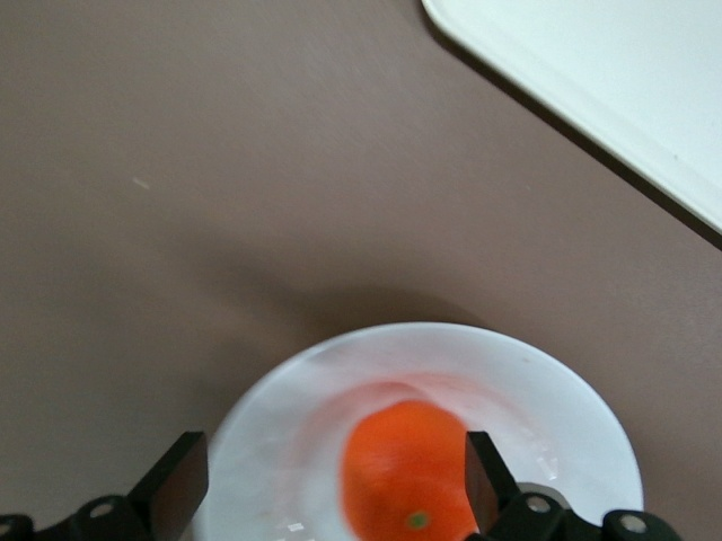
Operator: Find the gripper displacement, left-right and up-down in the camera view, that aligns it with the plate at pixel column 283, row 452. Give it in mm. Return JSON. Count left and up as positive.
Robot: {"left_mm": 31, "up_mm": -34}
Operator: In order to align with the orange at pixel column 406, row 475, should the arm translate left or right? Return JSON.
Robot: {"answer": "right"}
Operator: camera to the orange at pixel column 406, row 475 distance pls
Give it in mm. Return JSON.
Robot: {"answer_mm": 191}
